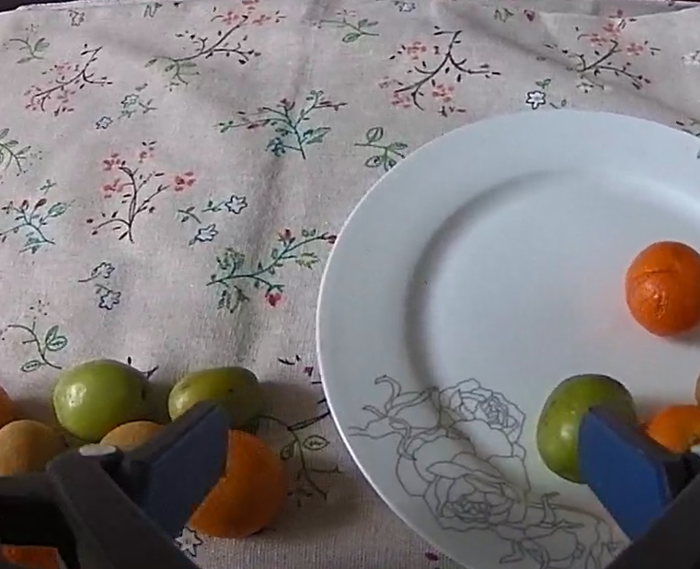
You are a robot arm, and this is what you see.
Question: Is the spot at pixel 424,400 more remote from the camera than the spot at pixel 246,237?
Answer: Nope

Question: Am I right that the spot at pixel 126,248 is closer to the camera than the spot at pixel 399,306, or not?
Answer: Nope

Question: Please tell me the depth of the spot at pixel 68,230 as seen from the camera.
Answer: 28.3 cm

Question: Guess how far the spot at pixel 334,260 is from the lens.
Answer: 24.5 cm

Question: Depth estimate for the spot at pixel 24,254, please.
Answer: 27.8 cm

